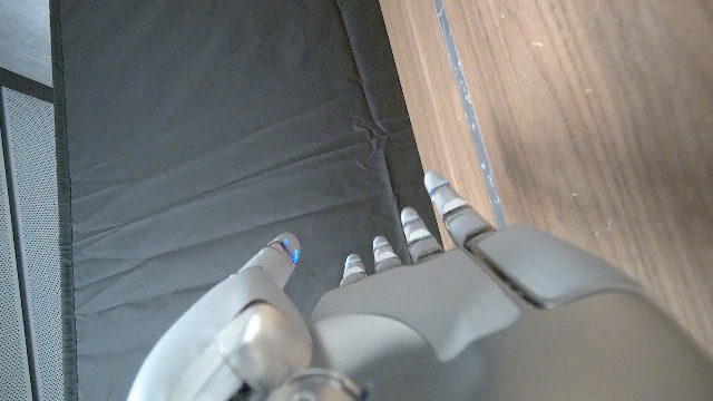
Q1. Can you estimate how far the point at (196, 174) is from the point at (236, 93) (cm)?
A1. 19.3cm.

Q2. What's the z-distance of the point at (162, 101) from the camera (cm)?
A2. 60.4cm.

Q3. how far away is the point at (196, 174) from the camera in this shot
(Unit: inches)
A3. 22.0in.

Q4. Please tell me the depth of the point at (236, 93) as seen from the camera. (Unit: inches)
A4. 22.4in.

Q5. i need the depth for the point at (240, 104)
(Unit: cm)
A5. 56.4cm.

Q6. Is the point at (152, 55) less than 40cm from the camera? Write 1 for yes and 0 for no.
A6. 0

